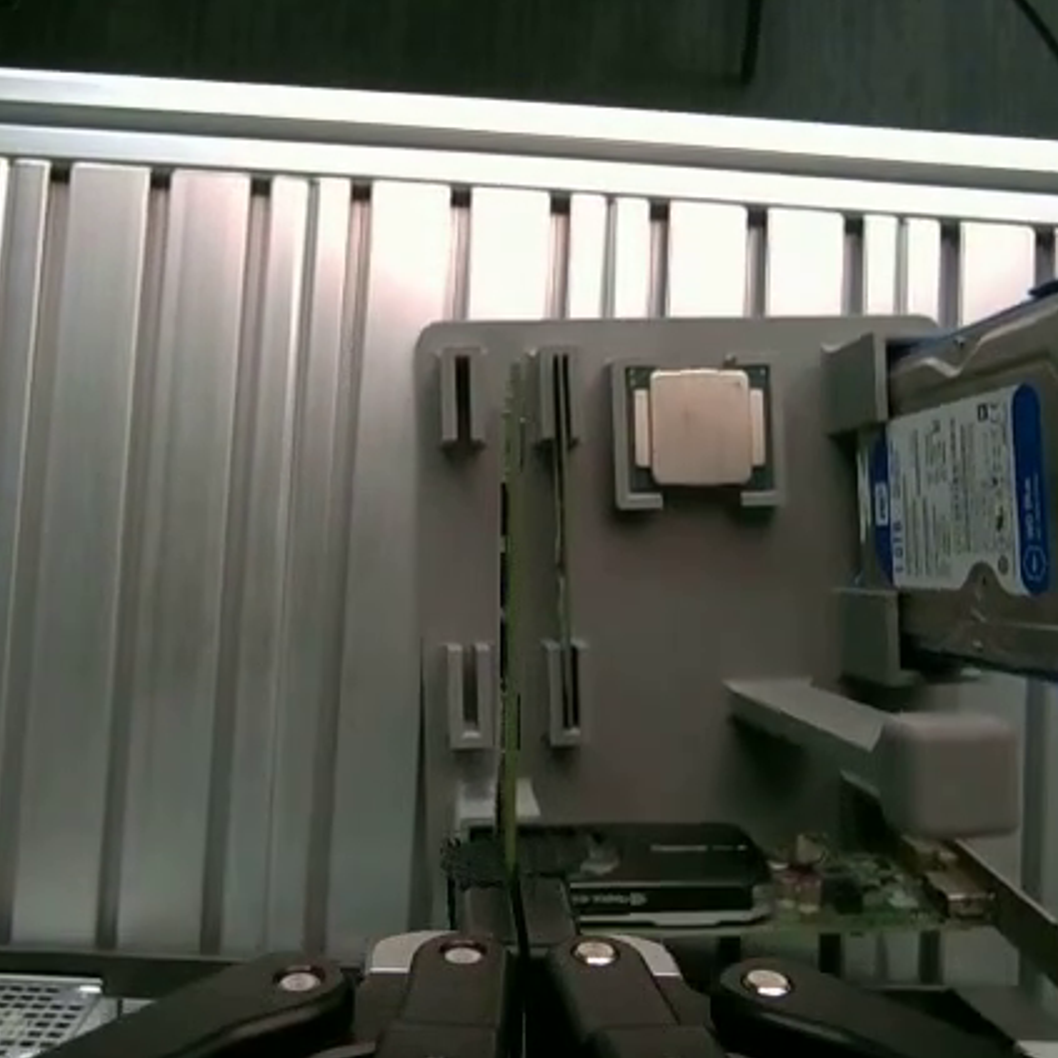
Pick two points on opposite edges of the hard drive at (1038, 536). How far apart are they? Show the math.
Real size ≈ 10.3 cm
Edges: (1028, 303), (1044, 676)
Apparent size = sqrt((1044 - 1028)^2 + (676 - 303)^2) = 373 px
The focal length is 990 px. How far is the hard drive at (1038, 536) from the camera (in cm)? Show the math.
Depth = focal length * real size / apparent size = 990 * 10.3 / 373 = 27.3 cm
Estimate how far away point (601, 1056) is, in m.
0.087
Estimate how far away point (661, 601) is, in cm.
37.8
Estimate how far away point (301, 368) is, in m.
0.386
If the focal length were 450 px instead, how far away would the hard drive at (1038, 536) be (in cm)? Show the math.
Depth = focal length * real size / apparent size = 450 * 10.3 / 373 = 12.4 cm
